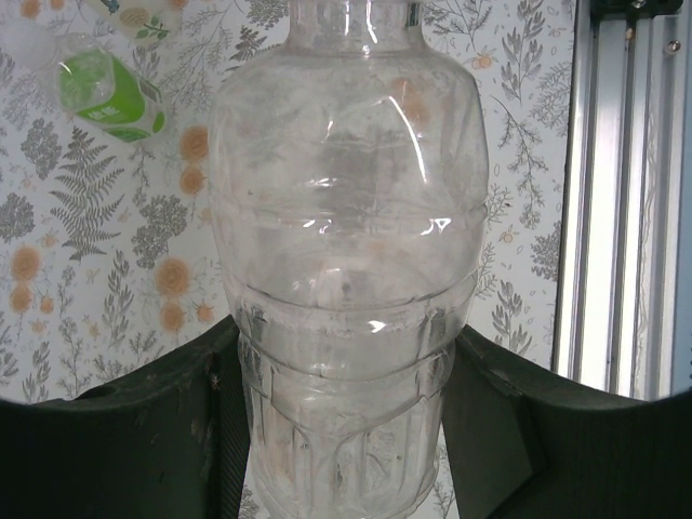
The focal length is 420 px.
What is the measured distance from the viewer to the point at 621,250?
366 millimetres

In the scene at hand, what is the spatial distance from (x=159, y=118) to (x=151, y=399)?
436 mm

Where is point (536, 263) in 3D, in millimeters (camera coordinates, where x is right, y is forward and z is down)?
(175, 379, 3)

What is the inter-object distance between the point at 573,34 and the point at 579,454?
44.7 cm

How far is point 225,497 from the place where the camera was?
0.100 meters

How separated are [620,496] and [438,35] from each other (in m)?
0.446

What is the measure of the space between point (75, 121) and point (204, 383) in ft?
1.747

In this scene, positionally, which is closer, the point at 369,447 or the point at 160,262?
the point at 369,447

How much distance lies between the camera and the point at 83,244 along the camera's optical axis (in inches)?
18.79

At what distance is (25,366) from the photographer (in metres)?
0.481

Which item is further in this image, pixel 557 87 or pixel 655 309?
pixel 557 87

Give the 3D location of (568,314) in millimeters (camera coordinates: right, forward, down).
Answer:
(199, 370, 47)

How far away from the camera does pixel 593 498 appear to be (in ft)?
0.177

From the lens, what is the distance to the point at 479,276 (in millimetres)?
387

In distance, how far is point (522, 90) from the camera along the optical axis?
1.290ft

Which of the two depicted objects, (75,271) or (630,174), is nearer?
(630,174)

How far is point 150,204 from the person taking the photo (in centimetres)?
46.4

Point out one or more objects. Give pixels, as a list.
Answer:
- green label band (108, 92)
- plain clear plastic bottle (346, 216)
